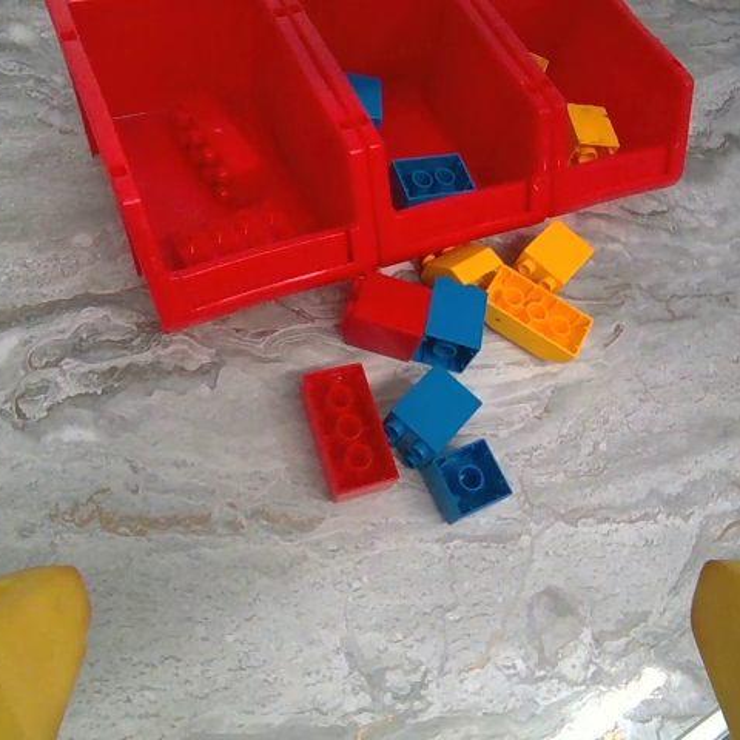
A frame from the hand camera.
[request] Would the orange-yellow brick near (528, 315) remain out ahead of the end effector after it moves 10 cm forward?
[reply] Yes
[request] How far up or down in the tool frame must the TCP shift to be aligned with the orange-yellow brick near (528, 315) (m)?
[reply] Down 0.05 m
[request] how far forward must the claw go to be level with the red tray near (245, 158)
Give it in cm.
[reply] Approx. 29 cm
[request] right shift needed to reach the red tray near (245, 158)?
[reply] No
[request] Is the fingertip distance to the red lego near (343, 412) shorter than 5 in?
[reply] No
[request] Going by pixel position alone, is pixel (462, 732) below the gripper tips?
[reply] Yes
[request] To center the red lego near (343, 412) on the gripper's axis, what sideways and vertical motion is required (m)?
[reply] Left 0.02 m, down 0.08 m
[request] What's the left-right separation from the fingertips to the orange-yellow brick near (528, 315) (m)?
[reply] Right 0.08 m
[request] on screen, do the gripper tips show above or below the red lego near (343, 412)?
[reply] Below
